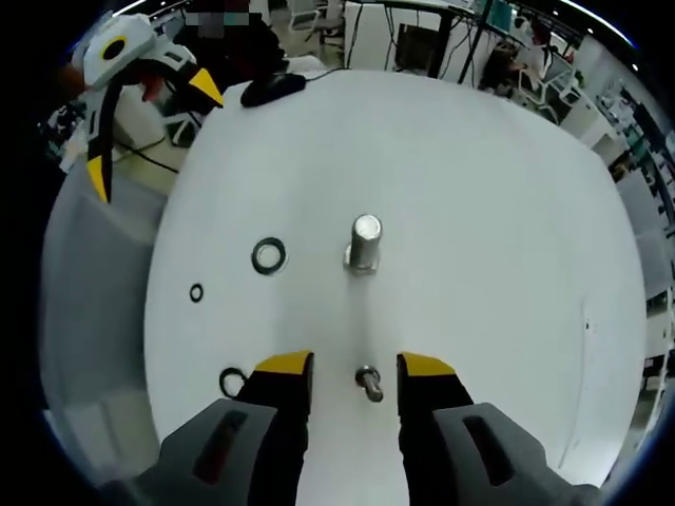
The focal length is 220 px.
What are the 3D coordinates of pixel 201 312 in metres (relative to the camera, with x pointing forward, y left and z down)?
(0.178, 0.137, 0.052)

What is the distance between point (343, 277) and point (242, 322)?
9.8 cm

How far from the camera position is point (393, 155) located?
23.2 cm

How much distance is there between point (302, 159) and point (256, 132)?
0.306 ft

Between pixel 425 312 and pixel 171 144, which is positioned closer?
pixel 425 312

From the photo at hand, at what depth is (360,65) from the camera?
1.25 metres

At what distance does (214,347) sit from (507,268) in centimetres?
30.0

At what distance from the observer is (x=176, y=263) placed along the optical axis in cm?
19.4

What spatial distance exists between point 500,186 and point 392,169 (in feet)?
0.48

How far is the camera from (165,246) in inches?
7.87

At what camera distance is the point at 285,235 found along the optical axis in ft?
0.66

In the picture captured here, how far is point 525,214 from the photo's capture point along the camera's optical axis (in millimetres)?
212

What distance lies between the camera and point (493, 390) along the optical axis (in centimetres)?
15.2

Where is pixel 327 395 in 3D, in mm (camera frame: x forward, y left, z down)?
(158, 15, 113)

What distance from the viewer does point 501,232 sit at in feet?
0.67

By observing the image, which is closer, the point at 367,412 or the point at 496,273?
the point at 367,412

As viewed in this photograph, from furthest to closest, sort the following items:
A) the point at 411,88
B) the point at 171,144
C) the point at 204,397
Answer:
the point at 171,144 > the point at 411,88 > the point at 204,397
